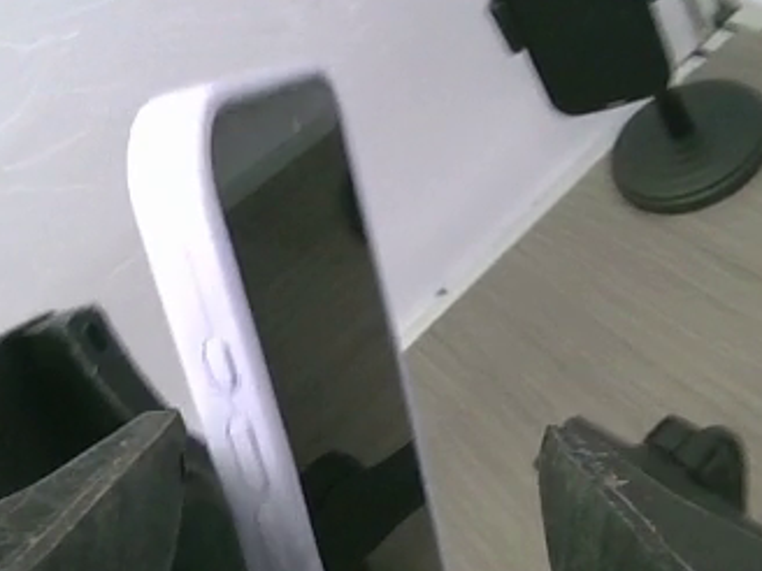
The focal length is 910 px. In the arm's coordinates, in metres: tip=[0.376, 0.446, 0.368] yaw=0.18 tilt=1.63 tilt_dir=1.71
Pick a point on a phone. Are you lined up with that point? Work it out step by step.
Phone: pixel (291, 476)
Going straight down, the gripper lands at: (358, 445)
Offset right in the image: about -0.003 m
Offset up in the image: about -0.013 m
Image right, in the arm's axes = (cos(yaw), sin(yaw)) = (cos(0.18), sin(0.18)) = (0.984, 0.179)
Image up, in the arm's axes = (-sin(yaw), cos(yaw)) = (-0.179, 0.984)
Move = offset right * image right + offset up * image up = -0.003 * (0.984, 0.179) + (-0.013) * (-0.179, 0.984) = (-0.001, -0.013) m
Goal = tip + move = (0.376, 0.446) + (-0.001, -0.013) = (0.375, 0.433) m
Length of the move = sqrt((-0.001)^2 + (-0.013)^2) = 0.013 m
Lined up (within 0.02 m)? 0.013 < 0.02, so yes
